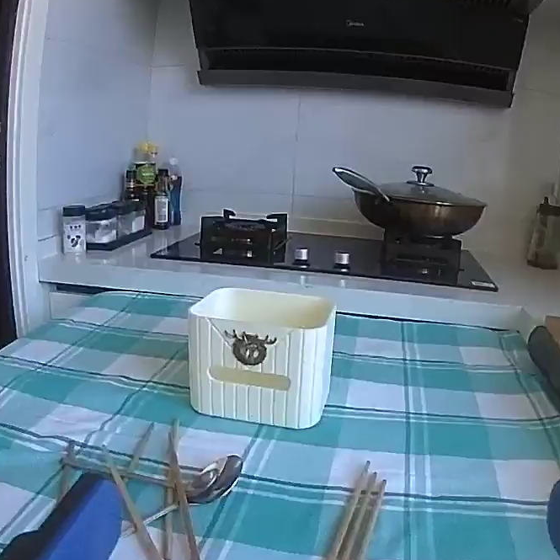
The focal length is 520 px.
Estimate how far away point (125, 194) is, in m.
1.36
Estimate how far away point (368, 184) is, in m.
0.98
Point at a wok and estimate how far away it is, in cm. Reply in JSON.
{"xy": [423, 209], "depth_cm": 107.5}
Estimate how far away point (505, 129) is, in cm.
136.1
